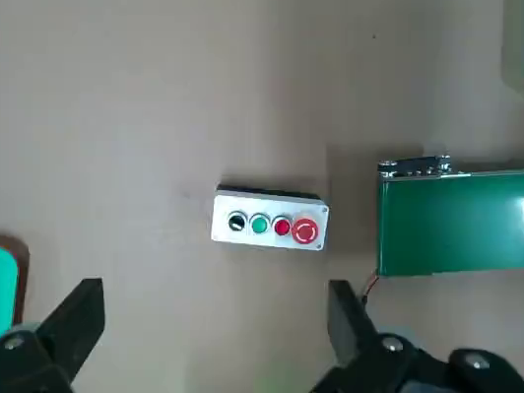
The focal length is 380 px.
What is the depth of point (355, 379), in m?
0.08
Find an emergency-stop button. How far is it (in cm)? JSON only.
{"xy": [303, 229], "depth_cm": 55.2}
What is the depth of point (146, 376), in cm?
68.3
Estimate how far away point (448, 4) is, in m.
0.58
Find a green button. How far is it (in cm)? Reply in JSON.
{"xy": [260, 225], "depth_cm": 55.9}
